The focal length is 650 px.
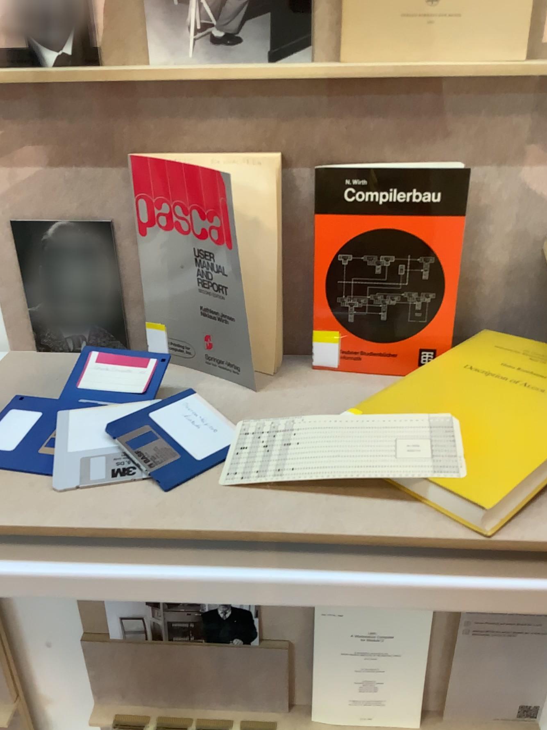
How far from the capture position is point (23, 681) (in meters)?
1.10

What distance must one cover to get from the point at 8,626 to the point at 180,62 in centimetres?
89

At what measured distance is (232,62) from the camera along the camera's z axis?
1.96ft

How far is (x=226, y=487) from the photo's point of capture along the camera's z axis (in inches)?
20.1

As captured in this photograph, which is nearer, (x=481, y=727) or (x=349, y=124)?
(x=349, y=124)

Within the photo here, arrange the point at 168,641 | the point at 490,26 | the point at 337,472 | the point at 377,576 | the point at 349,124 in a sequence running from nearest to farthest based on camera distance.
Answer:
the point at 377,576
the point at 337,472
the point at 490,26
the point at 349,124
the point at 168,641

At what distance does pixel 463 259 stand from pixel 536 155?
117 mm

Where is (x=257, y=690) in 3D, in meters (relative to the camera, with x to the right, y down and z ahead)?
(-0.03, 0.52, 1.04)

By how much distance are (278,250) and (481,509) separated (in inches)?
13.4

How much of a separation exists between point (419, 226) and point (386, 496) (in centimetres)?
26

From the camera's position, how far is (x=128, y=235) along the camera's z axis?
0.68 meters

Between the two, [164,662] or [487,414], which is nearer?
[487,414]

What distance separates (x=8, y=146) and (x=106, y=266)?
15 cm

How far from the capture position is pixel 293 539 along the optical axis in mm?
469

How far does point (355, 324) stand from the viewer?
2.19ft

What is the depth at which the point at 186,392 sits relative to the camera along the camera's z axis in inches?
24.8

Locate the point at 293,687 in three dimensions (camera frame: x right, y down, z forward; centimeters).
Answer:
(3, 51, 104)

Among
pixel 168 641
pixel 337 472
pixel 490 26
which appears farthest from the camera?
pixel 168 641

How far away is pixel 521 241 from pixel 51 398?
49 centimetres

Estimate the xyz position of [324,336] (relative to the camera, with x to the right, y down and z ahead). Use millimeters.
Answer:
(53, -29, 676)

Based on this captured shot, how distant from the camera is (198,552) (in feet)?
1.60

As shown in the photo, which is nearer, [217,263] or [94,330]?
[217,263]

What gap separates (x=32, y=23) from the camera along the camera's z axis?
0.60 metres
